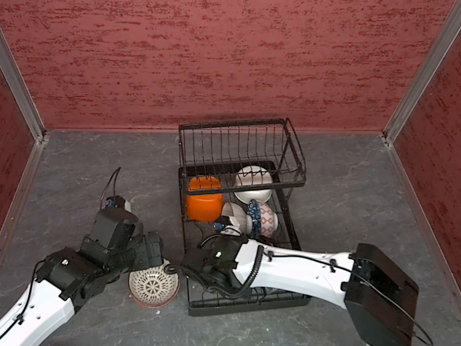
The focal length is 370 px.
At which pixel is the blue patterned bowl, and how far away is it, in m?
(264, 219), 0.893 m
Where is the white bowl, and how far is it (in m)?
(262, 196), 1.011 m
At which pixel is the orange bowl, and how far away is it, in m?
(205, 207), 0.972 m
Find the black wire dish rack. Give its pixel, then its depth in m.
(232, 175), 1.090 m
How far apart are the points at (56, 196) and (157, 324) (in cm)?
47.9
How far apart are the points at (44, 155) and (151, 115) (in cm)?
37.3
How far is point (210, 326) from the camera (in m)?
0.842
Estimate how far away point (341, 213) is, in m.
1.043
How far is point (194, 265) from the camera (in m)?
0.685
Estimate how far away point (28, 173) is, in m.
1.185
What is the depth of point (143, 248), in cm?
69.6
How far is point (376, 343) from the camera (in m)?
0.509
